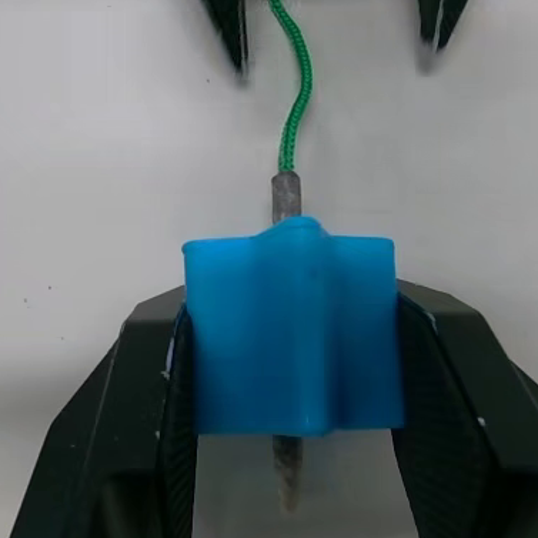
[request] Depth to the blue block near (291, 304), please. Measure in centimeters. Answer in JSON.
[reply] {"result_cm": 7.7}
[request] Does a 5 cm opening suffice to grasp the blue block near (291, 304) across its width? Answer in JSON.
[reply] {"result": true}
